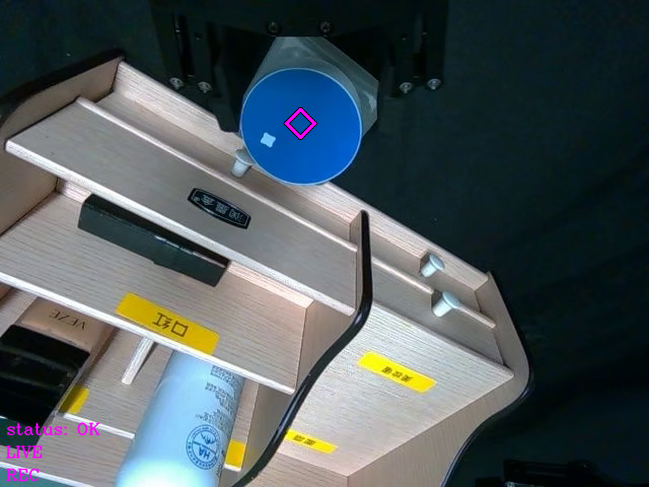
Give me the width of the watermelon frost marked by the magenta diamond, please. 5.3 cm
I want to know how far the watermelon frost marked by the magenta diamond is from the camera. 17.3 cm
